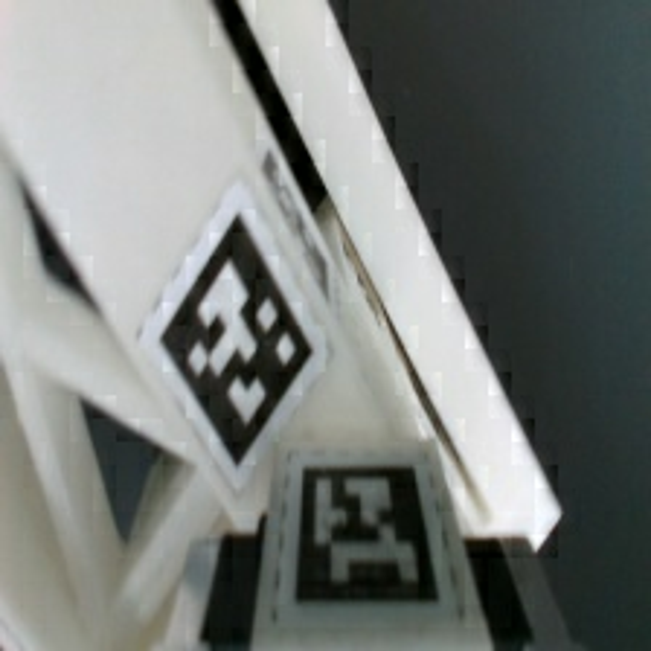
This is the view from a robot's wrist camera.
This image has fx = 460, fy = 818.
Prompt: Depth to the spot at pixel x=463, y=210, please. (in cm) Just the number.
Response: 18.3

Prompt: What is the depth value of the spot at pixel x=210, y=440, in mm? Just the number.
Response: 87

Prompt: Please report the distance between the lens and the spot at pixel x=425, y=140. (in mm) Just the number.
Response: 177

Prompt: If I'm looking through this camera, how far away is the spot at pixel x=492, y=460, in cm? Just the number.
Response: 17.2

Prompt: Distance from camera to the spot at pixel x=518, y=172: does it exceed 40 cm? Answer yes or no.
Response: No.

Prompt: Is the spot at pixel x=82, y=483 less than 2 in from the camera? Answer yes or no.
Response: No.

